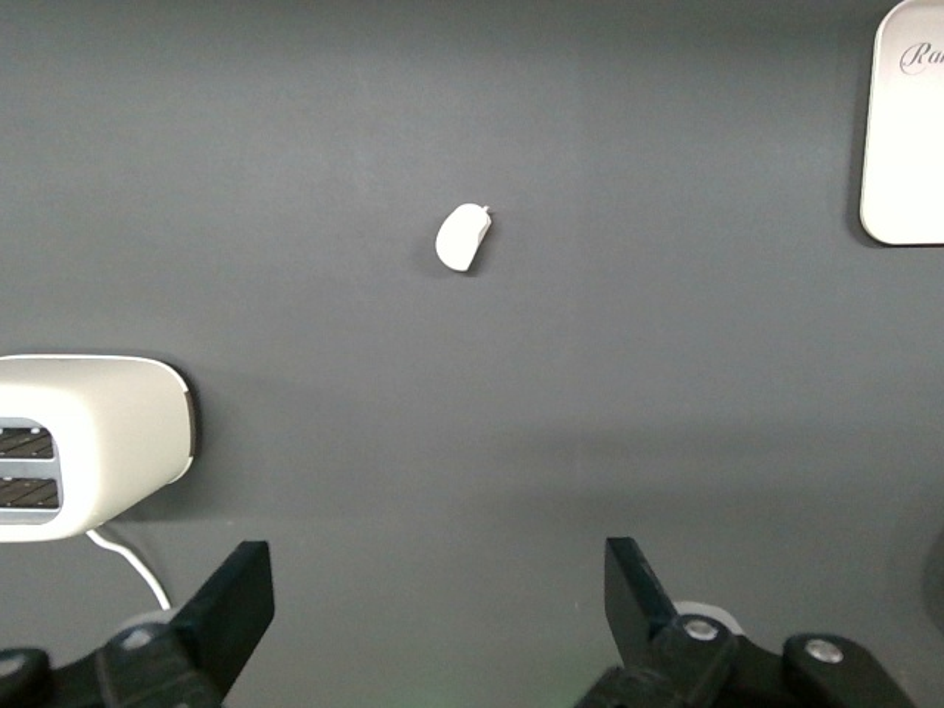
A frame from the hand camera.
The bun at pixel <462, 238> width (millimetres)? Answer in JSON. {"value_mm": 42}
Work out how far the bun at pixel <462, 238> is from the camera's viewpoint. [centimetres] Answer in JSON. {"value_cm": 54.2}
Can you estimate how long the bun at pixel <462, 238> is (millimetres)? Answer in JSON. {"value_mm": 66}
